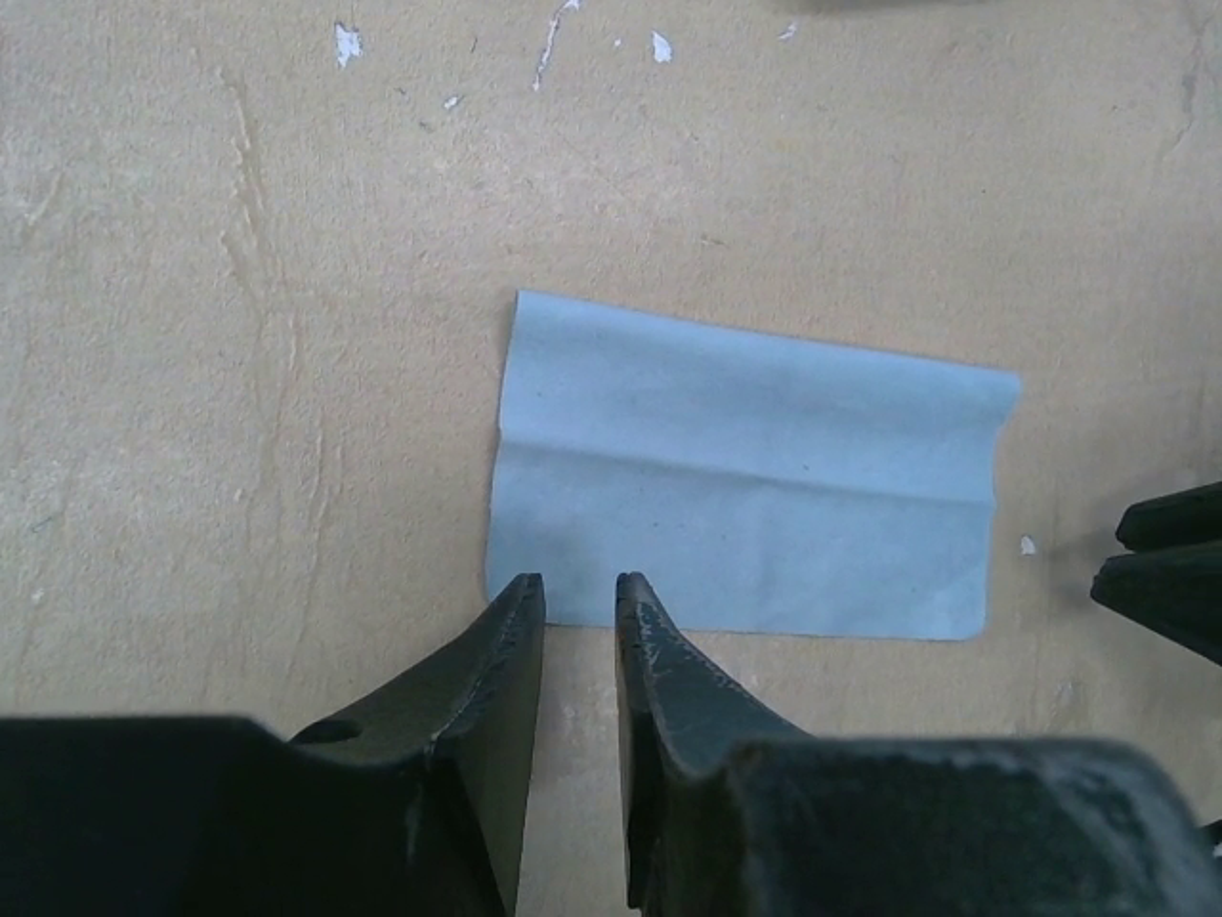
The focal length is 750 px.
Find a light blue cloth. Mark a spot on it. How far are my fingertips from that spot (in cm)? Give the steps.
Where the fingertips would meet: at (579, 590), depth: about 14.8 cm
Light blue cloth: at (791, 486), depth: about 18.2 cm
Ahead = object depth - fingertip depth = 18.2 - 14.8 = 3.4 cm
Right of the fingertips: about 5.0 cm
Down from the fingertips: about -2.0 cm
Total distance = sqrt(ahead^2 + right^2 + down^2) = sqrt(3.4^2 + 5.0^2 + (-2.0)^2) = 6.4 cm
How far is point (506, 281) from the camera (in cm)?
16.1
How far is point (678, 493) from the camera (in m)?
0.172
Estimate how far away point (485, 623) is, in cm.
11.3
